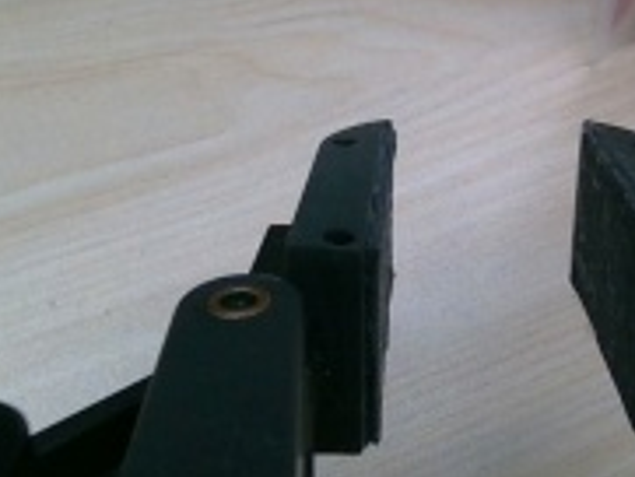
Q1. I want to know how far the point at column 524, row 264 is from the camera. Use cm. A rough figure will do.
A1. around 16 centimetres

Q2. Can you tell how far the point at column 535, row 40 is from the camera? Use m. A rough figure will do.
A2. around 0.19 metres

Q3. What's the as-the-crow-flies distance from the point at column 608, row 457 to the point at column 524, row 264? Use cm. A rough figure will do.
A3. around 4 centimetres

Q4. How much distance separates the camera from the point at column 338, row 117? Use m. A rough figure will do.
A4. around 0.18 metres

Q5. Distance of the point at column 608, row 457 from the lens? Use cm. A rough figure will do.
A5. around 13 centimetres

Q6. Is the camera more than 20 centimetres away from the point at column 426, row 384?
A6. no

